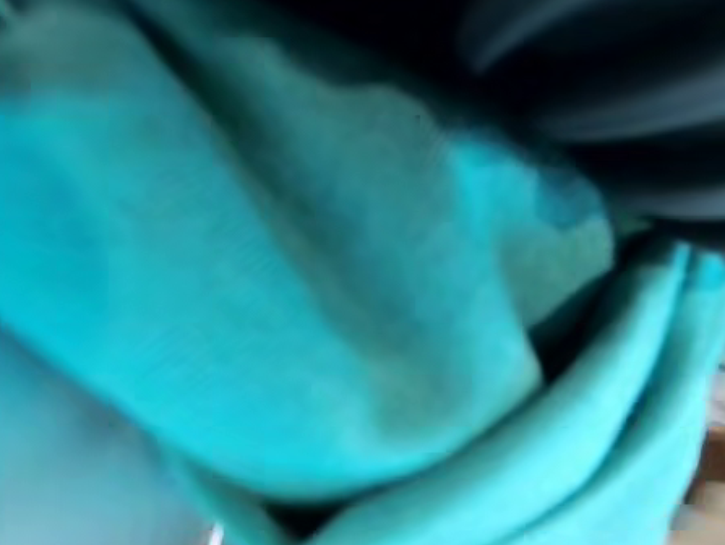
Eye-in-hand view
1. Compute the depth of the teal cloth at pixel 307,313 in camera coordinates. I need it in centimetres.
around 7.1 centimetres
2. Compare the depth of point 128,446 and point 441,510; which is closer to the camera?
point 441,510
3. Please report the distance between the lens and point 101,257. I need it in centimetres.
around 7.3 centimetres
4. From this vantage point, how far off is point 537,466? I need it in centimetres.
around 6.7 centimetres
5. what's the real distance the teal cloth at pixel 307,313 to point 596,115
I need it in centimetres.
around 4.8 centimetres
6. Find the depth of point 596,115. I need it in centimetres.
around 6.4 centimetres
7. how far away is point 187,296 from the camera in this shot
I need it in centimetres.
around 7.2 centimetres
8. what depth is point 625,86 at
I need it in centimetres.
around 6.0 centimetres
